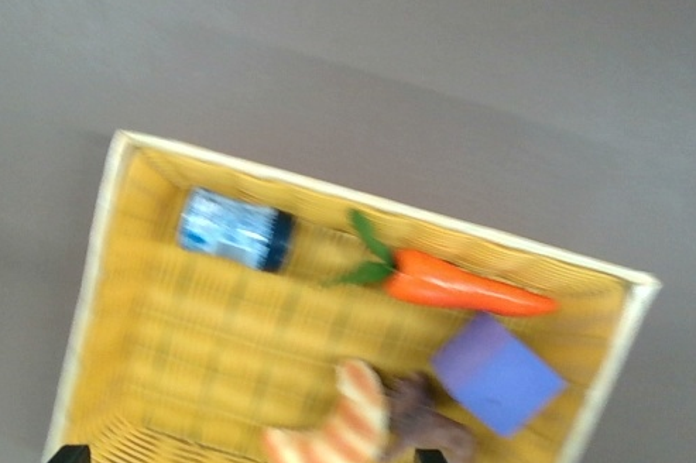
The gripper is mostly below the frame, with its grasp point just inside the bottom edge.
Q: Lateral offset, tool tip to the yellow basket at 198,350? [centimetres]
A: The sideways correction needed to align the end effector with the yellow basket at 198,350 is 6.8 centimetres left.
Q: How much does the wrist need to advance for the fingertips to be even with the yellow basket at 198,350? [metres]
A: The axial distance from the jaws to the yellow basket at 198,350 is 0.298 metres.
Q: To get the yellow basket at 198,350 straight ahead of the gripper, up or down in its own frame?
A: In gripper coordinates, the vertical direction toward the yellow basket at 198,350 is down.
